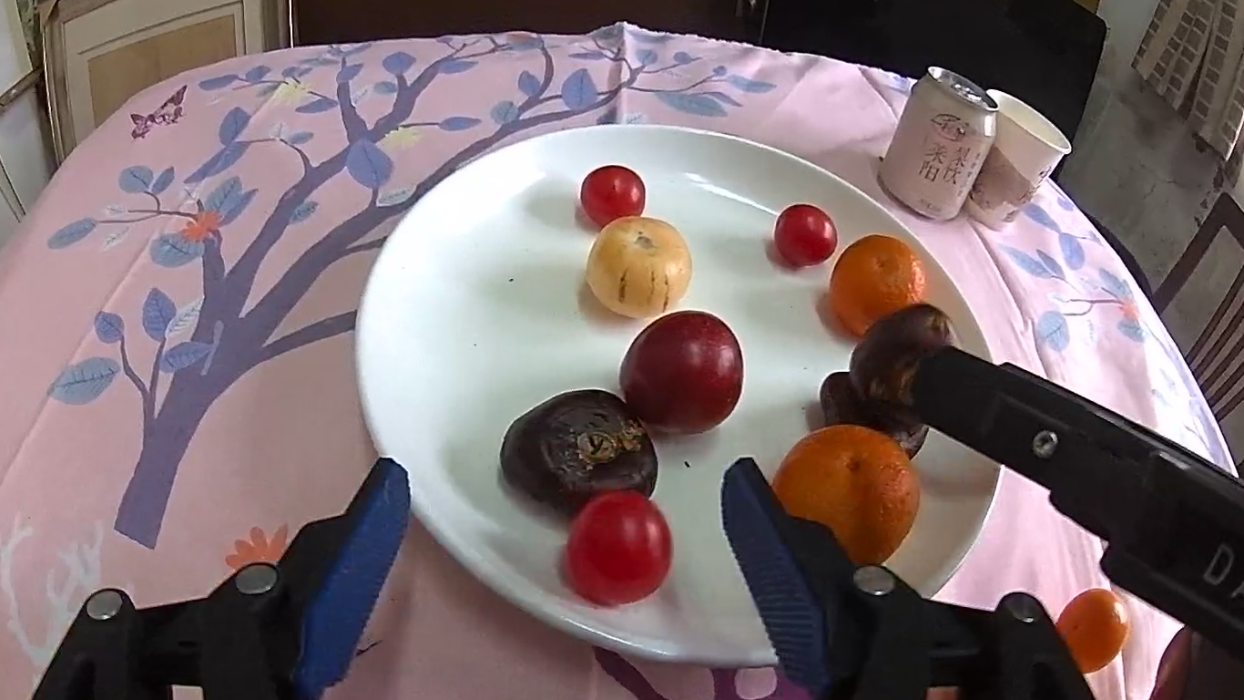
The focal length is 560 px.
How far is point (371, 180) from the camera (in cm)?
29.2
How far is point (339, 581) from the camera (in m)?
0.07
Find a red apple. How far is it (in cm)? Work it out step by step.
Pixel: (680, 375)
Opposite edges: (620, 371), (742, 371)
Size in pixels = 742 - 620 = 122 px
Physical size ≈ 3.9 cm
Depth = focal length · physical size / size in pixels = 560 · 3.9 / 122 = 17.9 cm
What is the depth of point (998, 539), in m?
0.17
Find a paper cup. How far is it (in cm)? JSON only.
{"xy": [1024, 153], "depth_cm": 26.1}
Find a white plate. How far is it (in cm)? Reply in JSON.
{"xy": [478, 317], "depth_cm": 22.2}
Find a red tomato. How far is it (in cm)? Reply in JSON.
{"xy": [619, 544], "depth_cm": 13.7}
